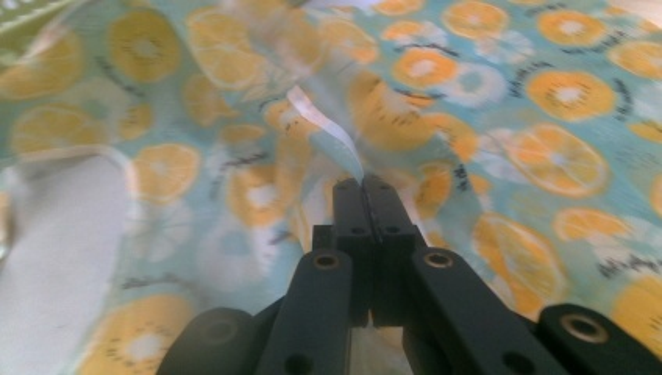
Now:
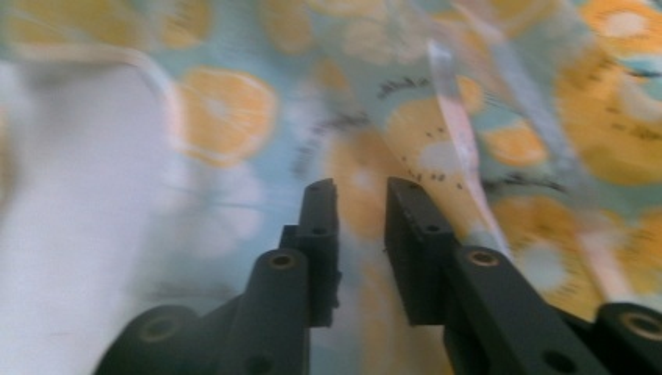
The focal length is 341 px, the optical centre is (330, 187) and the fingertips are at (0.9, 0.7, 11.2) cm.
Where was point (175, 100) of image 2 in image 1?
[131, 170]
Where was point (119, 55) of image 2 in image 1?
[90, 150]
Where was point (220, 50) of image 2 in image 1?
[161, 133]
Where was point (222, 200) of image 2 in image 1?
[166, 224]
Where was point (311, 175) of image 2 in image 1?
[220, 197]
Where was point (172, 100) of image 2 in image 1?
[129, 170]
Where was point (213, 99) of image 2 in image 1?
[157, 164]
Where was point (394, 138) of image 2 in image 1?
[281, 166]
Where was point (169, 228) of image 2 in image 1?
[133, 245]
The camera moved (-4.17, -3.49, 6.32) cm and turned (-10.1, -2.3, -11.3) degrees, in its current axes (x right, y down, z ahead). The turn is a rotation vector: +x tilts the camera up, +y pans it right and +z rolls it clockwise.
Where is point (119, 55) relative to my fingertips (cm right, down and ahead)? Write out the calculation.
In image 1: (90, 150)
Lens distortion: small, but the point shifts too little to triangulate reliably
Estimated depth ≈ 16.1 cm
Right of the camera ≈ -10.1 cm
Down from the camera ≈ -6.3 cm
From the fingertips = (right, down, depth) - fingertips = (-10.1, -6.3, 16.1) - (0.9, 0.7, 11.2) = (-11.0, -7.0, 4.9) cm
Would closing now pinch that exact spot? no
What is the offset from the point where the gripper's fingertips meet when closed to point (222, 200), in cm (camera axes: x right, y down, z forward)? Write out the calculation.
In image 1: (166, 224)
Lens distortion: small
Corrected for the turn = (166, 224) rotated by (10.1, 2.3, 11.3) degrees = (184, 133)
Parallax in y = 133 - 200 = -67 px
Pixels from centre = 133 - 187 = -54 px
Depth = (focal length · move down - pixels from centre · move ahead) / parallax = (341 · (-3.49) - (-54) · 6.32) / (-67) = (-1190.09 - (-341.28)) / (-67) = -848.81 / (-67) = 12.7 cm
Right of the camera = (x - centre x) · depth / focal length = (222 - 330) · 12.7 / 341 = -4.0 cm
Down from the camera = (y - centre y) · depth / focal length = (200 - 187) · 12.7 / 341 = 0.5 cm
From the fingertips = (right, down, depth) - fingertips = (-4.0, 0.5, 12.7) - (0.9, 0.7, 11.2) = (-4.9, -0.2, 1.5) cm
Would closing now pinch that exact spot? maybe
